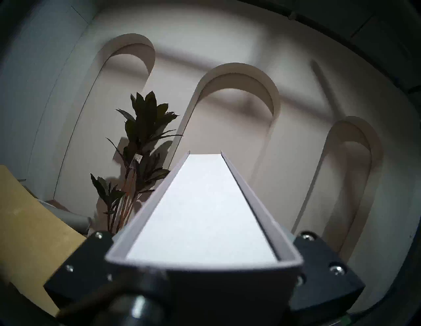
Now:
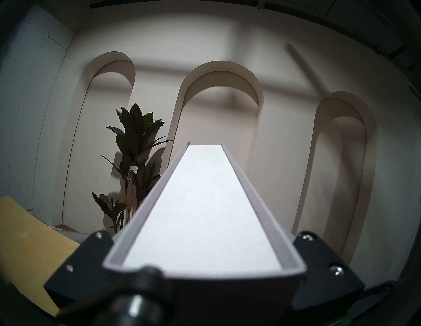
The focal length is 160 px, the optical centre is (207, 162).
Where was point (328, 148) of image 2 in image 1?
[333, 170]
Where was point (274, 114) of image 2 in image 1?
[288, 128]
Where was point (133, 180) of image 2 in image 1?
[135, 168]
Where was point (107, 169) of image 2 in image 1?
[110, 152]
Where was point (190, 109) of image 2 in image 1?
[204, 107]
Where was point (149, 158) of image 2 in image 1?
[155, 149]
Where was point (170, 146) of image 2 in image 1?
[177, 141]
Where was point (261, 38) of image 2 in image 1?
[287, 49]
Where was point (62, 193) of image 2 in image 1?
[59, 168]
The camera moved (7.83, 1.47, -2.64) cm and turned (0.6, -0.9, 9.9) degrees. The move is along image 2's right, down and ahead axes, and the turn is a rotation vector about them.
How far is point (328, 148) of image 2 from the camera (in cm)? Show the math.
Match in image 1: (333, 170)
Lens distortion: too large to triangulate
Depth by eye ~ 153.4 cm
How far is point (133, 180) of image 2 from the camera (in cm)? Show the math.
Match in image 1: (135, 168)
Lens distortion: small
Without the rotation = (135, 168) rotated by (-0.6, 0.9, -9.9) degrees = (140, 182)
Disparity in x = 140 - 133 = 7 px, too small to triangulate
Depth by eye ~ 132.6 cm
